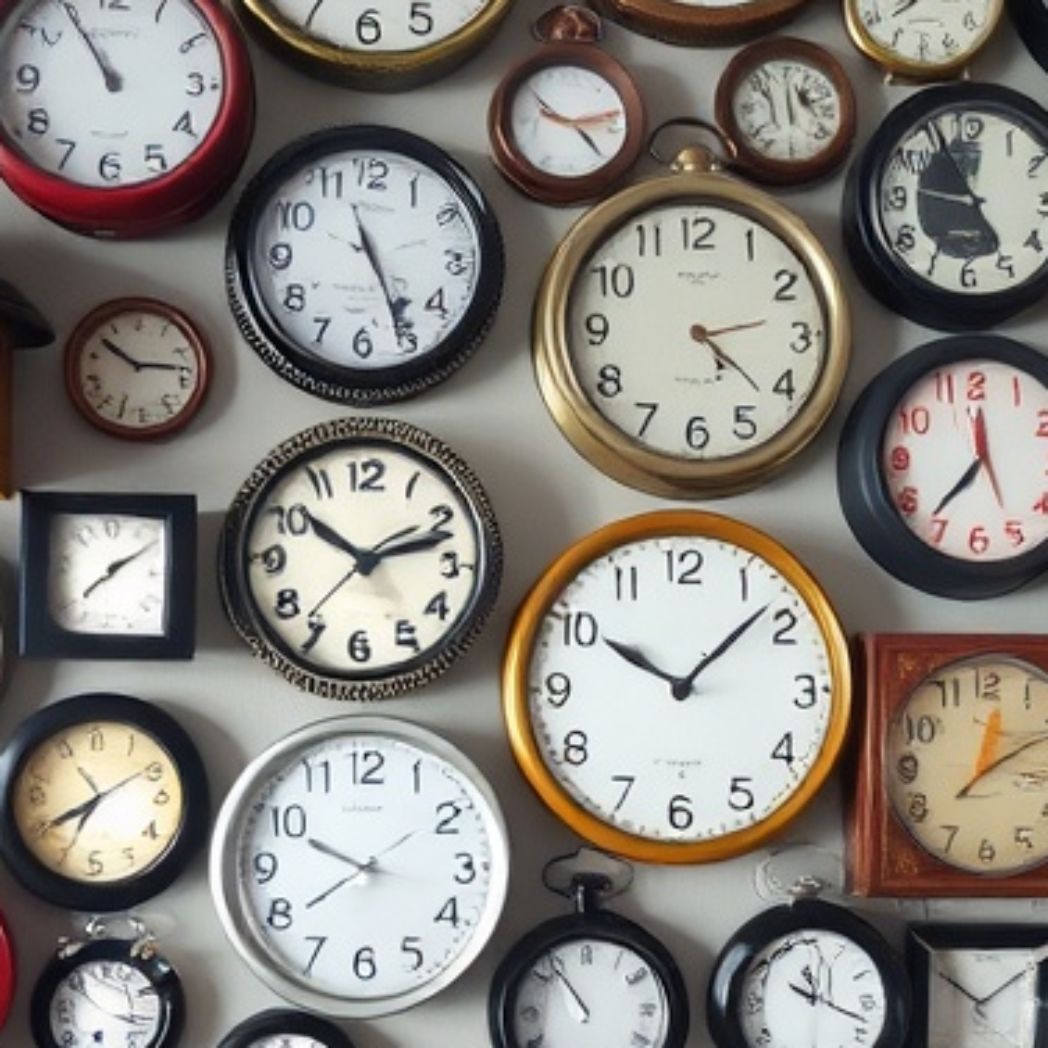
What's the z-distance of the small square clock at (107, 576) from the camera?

The small square clock at (107, 576) has a depth from the camera of 1.33 metres.

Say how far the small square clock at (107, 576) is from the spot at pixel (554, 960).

A string stretched from the small square clock at (107, 576) to the spot at pixel (554, 960) would measure 0.41 metres.

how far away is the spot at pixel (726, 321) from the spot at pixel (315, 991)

The spot at pixel (726, 321) lies at a distance from the spot at pixel (315, 991) of about 0.57 metres.

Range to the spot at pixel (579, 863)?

The spot at pixel (579, 863) lies at roughly 1.42 metres from the camera.

